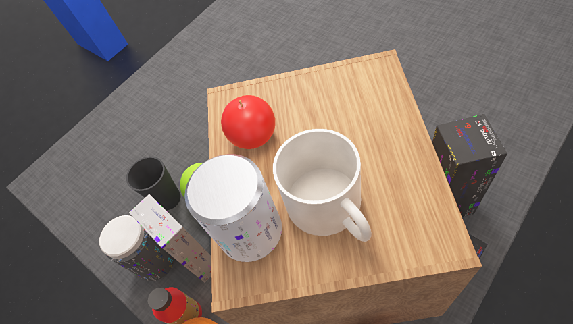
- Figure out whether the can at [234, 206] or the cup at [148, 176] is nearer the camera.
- The can.
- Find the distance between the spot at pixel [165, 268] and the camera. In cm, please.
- 68 centimetres.
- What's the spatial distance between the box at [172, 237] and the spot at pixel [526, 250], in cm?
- 137 centimetres.
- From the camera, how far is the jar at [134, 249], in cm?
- 60 centimetres.
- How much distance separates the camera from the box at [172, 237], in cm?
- 54 centimetres.
